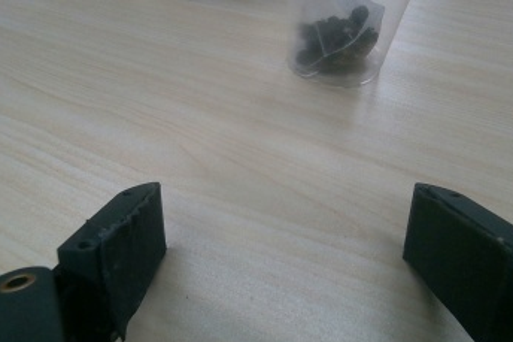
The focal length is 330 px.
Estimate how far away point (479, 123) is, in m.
0.143
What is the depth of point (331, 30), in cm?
13.9
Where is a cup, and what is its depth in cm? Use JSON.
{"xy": [343, 29], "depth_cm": 13.7}
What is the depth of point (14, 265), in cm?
10.0
